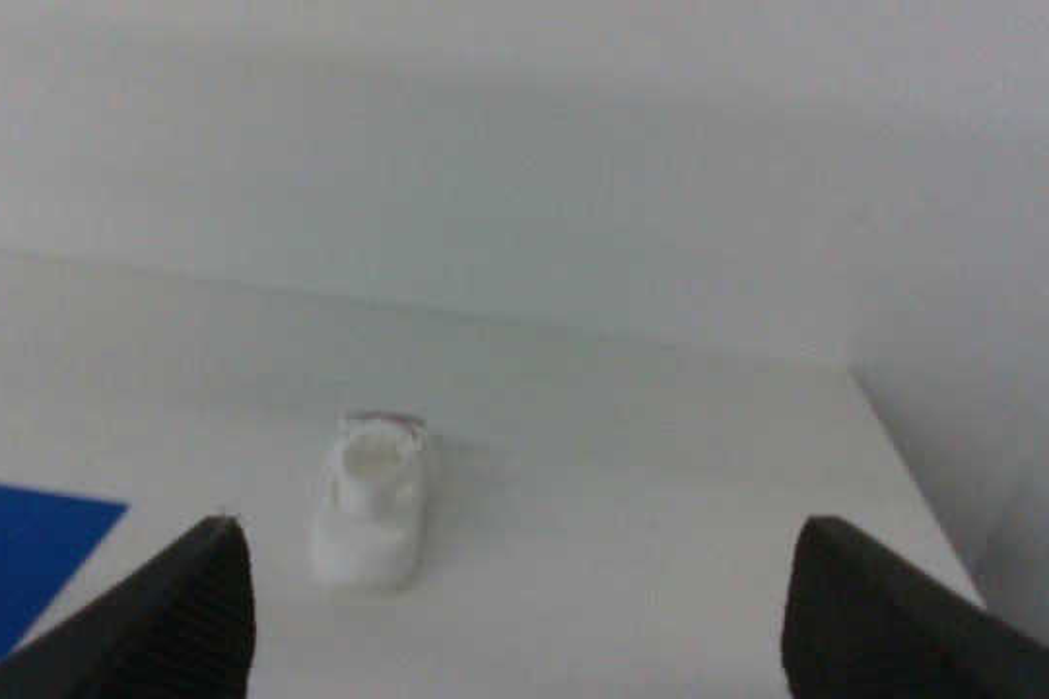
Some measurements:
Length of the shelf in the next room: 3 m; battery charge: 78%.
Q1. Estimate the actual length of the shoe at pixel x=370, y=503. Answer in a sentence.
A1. The real-world length of the shoe at pixel x=370, y=503 comes to approximately 82mm.

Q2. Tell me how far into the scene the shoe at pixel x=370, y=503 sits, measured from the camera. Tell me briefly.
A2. The depth at the shoe at pixel x=370, y=503 is 373mm.

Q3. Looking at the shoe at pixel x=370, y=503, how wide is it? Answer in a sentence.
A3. A gripper closing on the shoe at pixel x=370, y=503 needs an opening of about 46mm.

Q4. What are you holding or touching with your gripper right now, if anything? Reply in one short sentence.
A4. My gripper is open and isn't holding anything.

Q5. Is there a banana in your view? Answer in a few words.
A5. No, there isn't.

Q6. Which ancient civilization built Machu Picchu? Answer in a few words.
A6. The Inca

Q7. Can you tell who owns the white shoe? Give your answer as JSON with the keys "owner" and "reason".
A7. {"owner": null, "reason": "A photo can't show who owns the shoe."}

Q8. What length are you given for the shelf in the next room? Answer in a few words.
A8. 3 m

